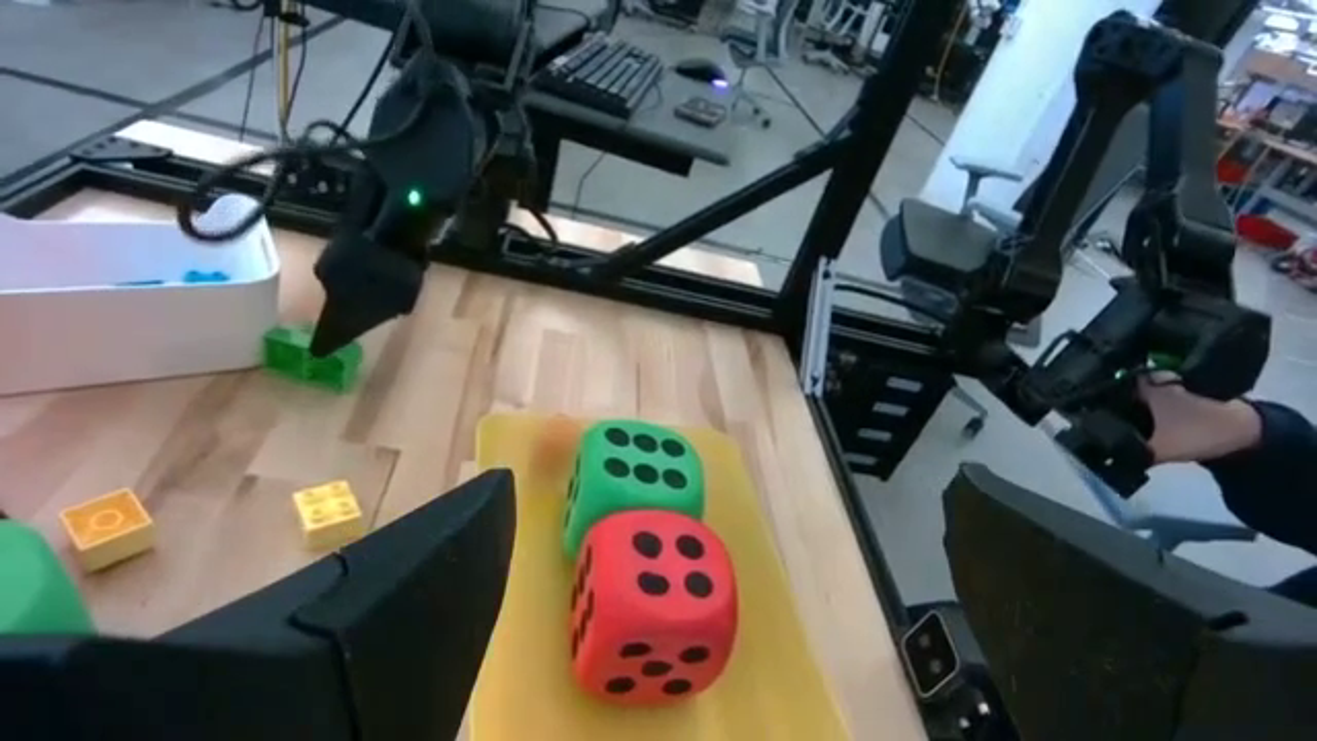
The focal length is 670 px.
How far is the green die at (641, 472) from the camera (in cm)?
44.0
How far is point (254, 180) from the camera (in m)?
0.707
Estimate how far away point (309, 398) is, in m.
0.501
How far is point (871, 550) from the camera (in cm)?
53.8
